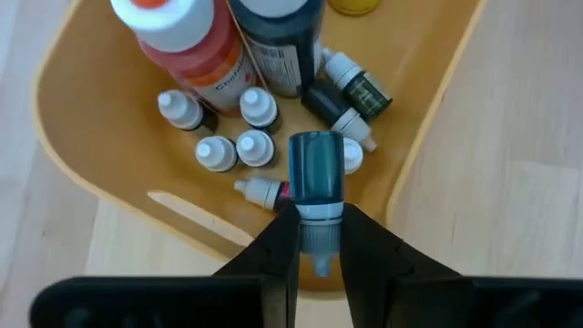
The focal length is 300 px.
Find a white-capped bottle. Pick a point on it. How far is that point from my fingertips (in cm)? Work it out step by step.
Where the fingertips would meet: pixel (321, 218), depth ~ 11.0 cm
White-capped bottle: pixel (256, 146), depth ~ 13.9 cm
Ahead = object depth - fingertip depth = 13.9 - 11.0 = 2.9 cm
Right of the fingertips ~ -2.8 cm
Down from the fingertips ~ -2.9 cm
Distance = sqrt(ahead**2 + right**2 + down**2) = sqrt(2.9**2 + (-2.8)**2 + (-2.9)**2) = 5.0 cm
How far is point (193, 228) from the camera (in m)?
0.106
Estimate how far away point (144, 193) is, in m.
0.114
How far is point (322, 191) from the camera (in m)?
0.091
